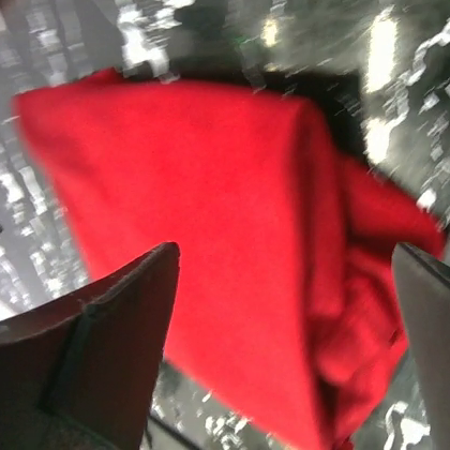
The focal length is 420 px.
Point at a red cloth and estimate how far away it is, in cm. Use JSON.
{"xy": [286, 229], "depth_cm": 18.3}
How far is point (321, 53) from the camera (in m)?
0.174
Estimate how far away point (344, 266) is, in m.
0.196
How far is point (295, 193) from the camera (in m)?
0.174
